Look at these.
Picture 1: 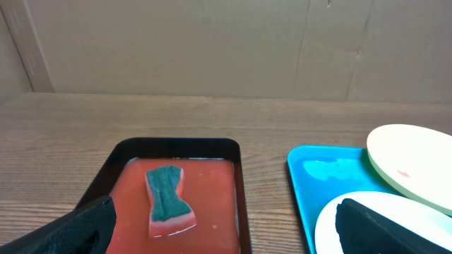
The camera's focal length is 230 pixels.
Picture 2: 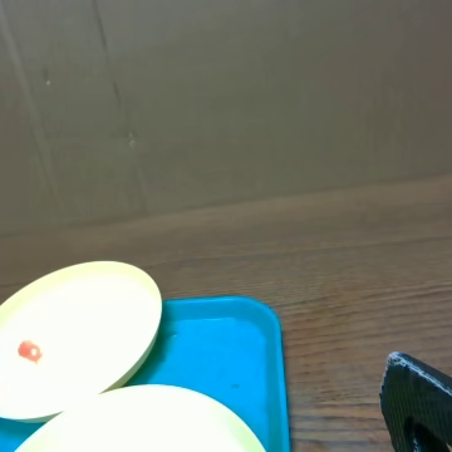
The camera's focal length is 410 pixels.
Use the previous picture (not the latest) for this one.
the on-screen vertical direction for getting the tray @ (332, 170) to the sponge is down
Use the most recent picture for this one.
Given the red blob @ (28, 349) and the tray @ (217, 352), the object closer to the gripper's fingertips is the tray.
